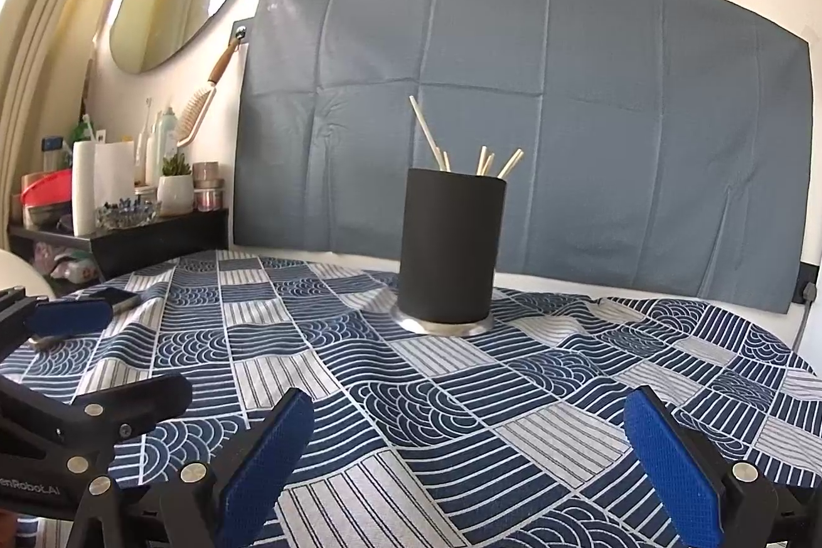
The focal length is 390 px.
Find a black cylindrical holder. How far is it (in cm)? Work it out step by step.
Location: (452, 217)
Endpoints: (439, 324), (457, 173)
Size in the image = sqrt((457 - 439)**2 + (324 - 173)**2) = 152 px
Actual size ~ 14.9 cm
Depth = focal length * actual size / size in the image = 390 * 14.9 / 152 = 38.2 cm
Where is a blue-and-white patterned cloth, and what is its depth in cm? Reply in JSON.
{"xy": [470, 518], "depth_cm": 16.5}
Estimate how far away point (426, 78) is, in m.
0.581
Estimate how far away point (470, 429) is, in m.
0.240
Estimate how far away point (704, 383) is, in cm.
32.5
